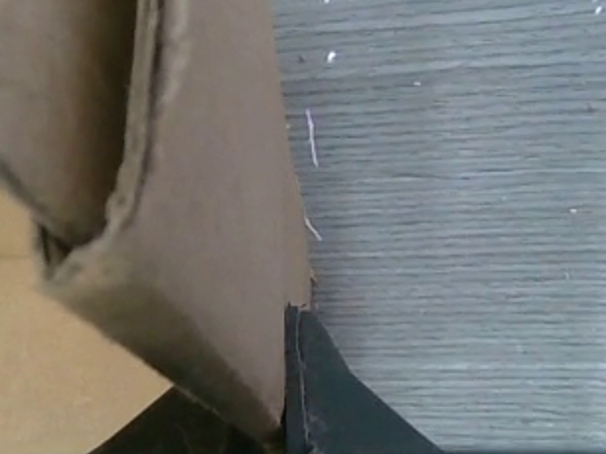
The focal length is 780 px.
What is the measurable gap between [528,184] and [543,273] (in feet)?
0.081

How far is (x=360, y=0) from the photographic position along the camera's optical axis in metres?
0.228

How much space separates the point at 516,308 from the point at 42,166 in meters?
0.176

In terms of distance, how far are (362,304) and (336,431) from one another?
13.1 cm

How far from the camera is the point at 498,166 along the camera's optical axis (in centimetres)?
21.6

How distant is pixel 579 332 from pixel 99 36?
17.6 cm

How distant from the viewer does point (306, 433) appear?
0.288 ft

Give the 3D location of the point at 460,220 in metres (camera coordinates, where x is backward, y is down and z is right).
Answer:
(-0.216, -0.002, 0.044)

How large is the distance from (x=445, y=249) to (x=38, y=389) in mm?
123

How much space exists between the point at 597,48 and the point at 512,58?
23 millimetres

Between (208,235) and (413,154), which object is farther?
(413,154)

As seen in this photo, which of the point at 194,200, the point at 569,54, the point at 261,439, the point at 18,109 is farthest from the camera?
the point at 569,54

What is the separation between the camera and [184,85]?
0.071 metres

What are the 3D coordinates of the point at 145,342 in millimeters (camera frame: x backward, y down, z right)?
(-71, 11, -14)

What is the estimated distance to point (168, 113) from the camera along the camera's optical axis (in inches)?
2.64

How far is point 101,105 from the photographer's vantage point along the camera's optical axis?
6.4 cm

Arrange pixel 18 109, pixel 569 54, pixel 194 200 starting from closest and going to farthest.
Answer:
pixel 18 109 < pixel 194 200 < pixel 569 54

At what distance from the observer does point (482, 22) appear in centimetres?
22.2

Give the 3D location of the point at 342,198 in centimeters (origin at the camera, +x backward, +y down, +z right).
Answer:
(-22.2, -0.8, 1.1)

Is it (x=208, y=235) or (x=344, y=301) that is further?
(x=344, y=301)

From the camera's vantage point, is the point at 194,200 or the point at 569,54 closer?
the point at 194,200

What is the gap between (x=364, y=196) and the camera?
0.221 meters

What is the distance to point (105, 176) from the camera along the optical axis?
0.064 meters
